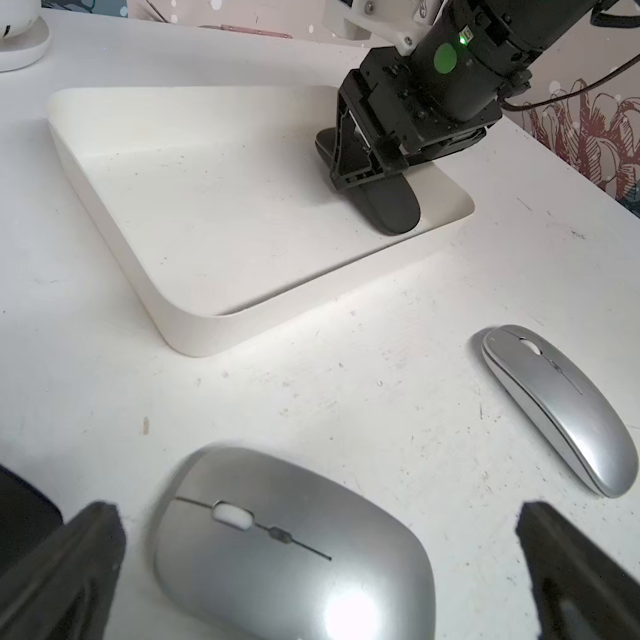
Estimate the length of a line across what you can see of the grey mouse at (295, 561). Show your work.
Actual size ≈ 10.9 cm
Endpoints: (166, 507), (434, 620)
Apparent size = √((434 - 166)² + (620 - 507)²) = 291 px
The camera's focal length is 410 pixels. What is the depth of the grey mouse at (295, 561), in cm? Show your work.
Depth = focal length × actual size / apparent size = 410 × 10.9 / 291 = 15.4 cm
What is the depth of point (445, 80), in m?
0.244
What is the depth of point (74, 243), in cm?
23.4
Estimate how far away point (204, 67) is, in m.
0.434
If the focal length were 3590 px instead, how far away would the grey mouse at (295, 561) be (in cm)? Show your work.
Depth = focal length × actual size / apparent size = 3590 × 10.9 / 291 = 134.5 cm
